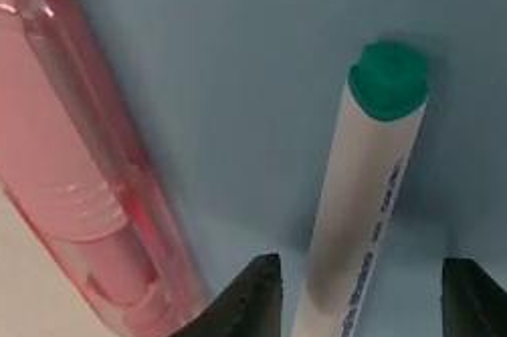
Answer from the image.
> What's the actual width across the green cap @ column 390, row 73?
approx. 1.2 cm
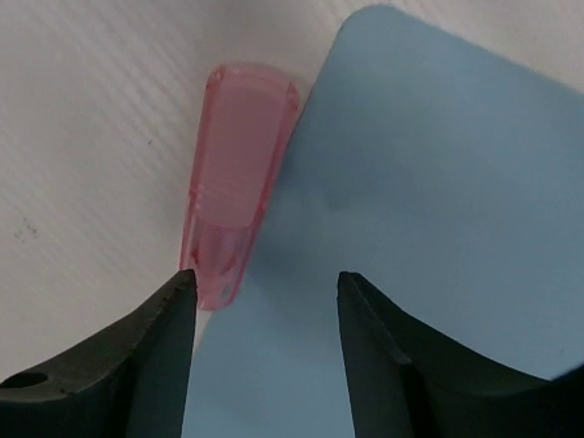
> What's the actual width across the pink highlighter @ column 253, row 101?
approx. 2.5 cm
